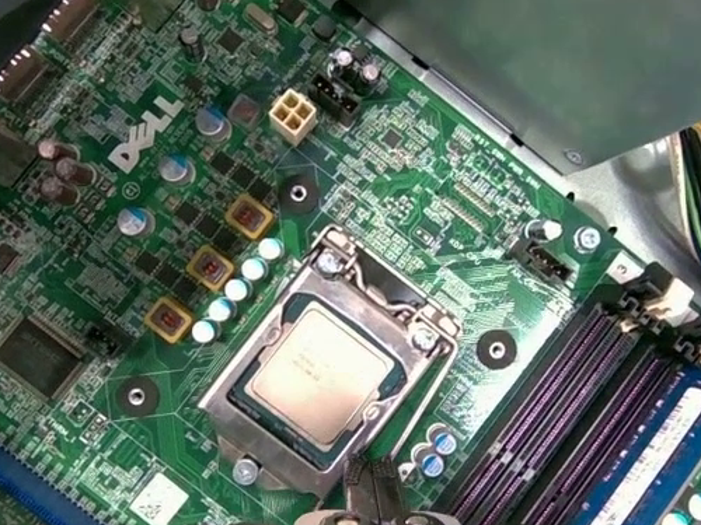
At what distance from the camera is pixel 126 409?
157mm

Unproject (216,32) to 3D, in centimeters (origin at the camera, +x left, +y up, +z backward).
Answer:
(4.0, 6.9, -16.5)

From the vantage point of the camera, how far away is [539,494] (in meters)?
0.16

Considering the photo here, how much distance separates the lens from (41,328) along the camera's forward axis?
0.15m

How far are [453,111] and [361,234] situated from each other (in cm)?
4.7

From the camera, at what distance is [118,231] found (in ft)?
0.52

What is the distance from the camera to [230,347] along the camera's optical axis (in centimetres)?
15.9

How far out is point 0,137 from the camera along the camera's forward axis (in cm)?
14.0

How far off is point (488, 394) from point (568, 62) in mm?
94

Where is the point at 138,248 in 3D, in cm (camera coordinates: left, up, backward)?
(6.2, 0.4, -16.0)

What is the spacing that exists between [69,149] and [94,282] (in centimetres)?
3.9

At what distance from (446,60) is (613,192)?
70 mm

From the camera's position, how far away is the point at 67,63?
161 mm

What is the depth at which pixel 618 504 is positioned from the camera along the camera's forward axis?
14.7 centimetres
